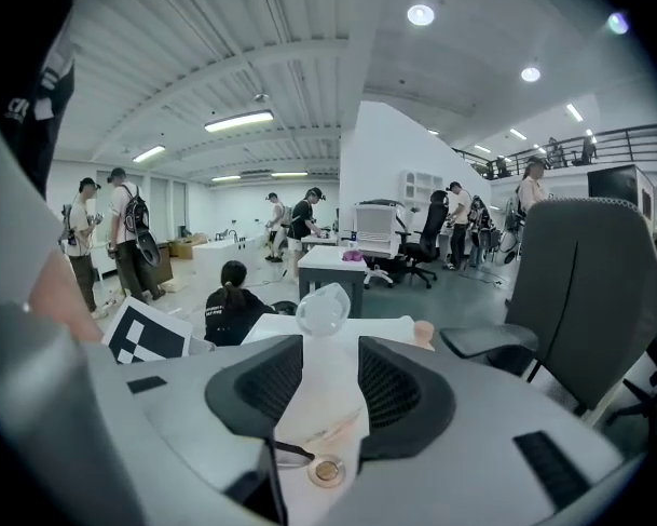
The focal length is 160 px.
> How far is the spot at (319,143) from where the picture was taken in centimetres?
344 centimetres.
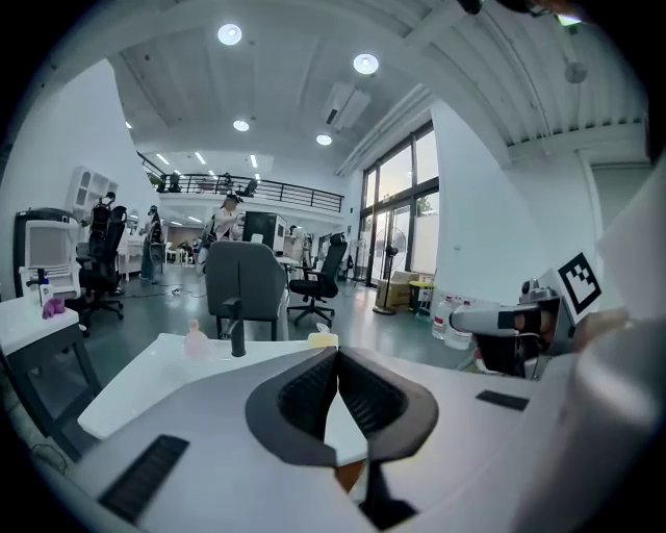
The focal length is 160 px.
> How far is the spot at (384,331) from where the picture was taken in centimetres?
187 centimetres.
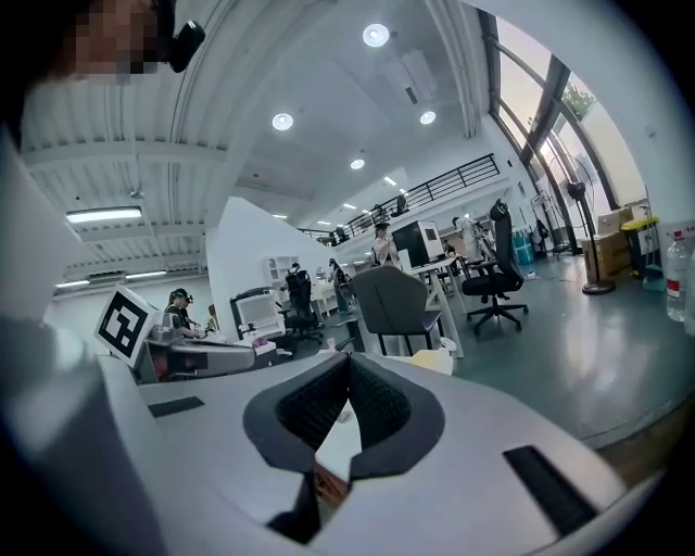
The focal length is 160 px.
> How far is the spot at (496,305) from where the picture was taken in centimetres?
129 centimetres.
